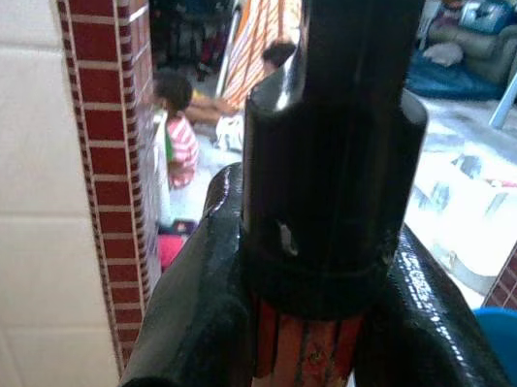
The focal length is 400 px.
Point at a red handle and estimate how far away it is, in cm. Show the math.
Position in the image: (304, 360)
Edges: (259, 357), (351, 369)
Apparent size = √((351 − 259)² + (369 − 357)²) = 93 px
Real size ≈ 1.6 cm
Depth = focal length × real size / apparent size = 400 × 1.6 / 93 = 6.9 cm
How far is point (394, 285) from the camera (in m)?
0.061
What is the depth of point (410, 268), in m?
0.063
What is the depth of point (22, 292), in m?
0.622
